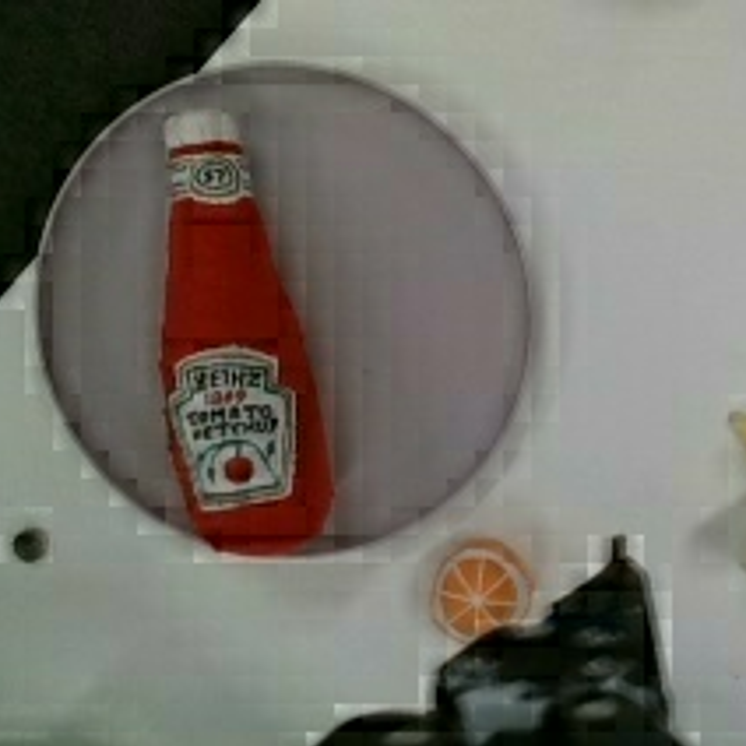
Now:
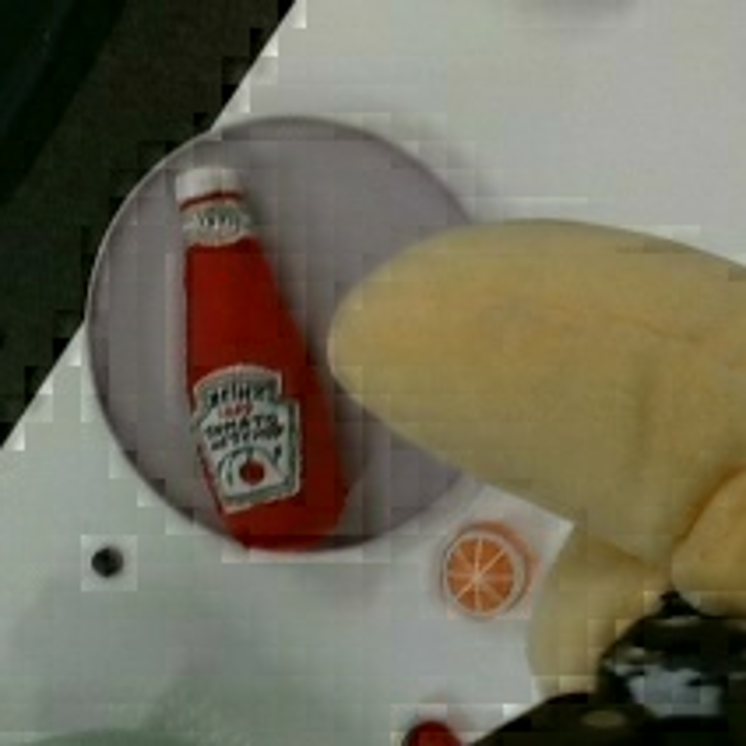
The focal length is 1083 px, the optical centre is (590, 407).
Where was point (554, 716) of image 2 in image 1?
on the gripper
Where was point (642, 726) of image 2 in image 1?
on the gripper
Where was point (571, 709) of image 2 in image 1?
on the gripper
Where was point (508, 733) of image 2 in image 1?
on the gripper
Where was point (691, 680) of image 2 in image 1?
on the gripper
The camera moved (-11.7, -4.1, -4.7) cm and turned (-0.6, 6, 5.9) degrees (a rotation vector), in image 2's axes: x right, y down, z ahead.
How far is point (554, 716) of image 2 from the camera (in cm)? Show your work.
Same point in image 1: it moves with the camera, so can't triangulate
Depth by eye ≈ 10.8 cm
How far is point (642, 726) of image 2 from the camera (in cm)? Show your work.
Same point in image 1: it moves with the camera, so can't triangulate
Depth by eye ≈ 10.9 cm
